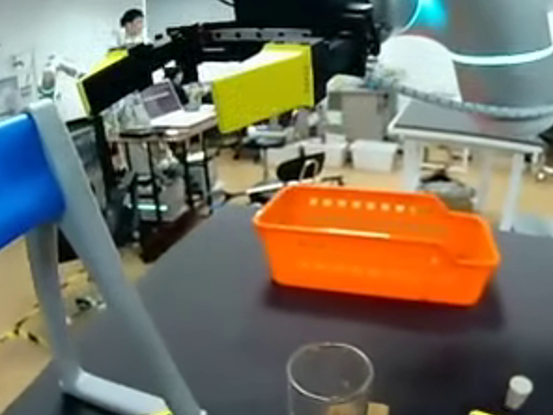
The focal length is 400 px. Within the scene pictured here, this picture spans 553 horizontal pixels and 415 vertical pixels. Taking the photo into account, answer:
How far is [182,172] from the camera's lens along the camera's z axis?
2803mm

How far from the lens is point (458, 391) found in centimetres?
30.8

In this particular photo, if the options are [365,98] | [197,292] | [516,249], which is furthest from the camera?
[365,98]

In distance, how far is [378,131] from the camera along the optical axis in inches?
147.46

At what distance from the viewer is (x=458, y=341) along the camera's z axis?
1.226ft

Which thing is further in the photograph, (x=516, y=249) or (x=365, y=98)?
(x=365, y=98)

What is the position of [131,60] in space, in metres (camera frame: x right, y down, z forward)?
(-0.078, -0.080, 0.194)

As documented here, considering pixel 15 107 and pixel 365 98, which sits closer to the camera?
pixel 365 98

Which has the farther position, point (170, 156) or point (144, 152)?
point (170, 156)

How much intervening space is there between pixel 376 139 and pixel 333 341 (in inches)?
141.75

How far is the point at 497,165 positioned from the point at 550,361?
4.107 metres

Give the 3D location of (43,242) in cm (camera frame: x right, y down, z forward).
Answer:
(-17.4, 1.9, 25.9)

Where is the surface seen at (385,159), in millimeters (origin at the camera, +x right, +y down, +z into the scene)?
(994, -457, 3558)

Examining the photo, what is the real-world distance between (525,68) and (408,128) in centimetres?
144.4

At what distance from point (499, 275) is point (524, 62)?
1.075 feet

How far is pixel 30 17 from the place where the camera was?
390.4 cm

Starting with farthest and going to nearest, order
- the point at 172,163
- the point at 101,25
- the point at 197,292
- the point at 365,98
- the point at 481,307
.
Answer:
the point at 101,25
the point at 365,98
the point at 172,163
the point at 197,292
the point at 481,307

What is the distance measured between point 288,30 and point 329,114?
3.903 m

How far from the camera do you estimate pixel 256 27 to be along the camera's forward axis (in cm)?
22.0

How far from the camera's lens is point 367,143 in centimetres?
375.0

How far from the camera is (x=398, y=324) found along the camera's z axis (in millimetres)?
409

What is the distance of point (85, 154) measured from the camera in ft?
4.338

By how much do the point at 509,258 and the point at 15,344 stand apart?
2.032m
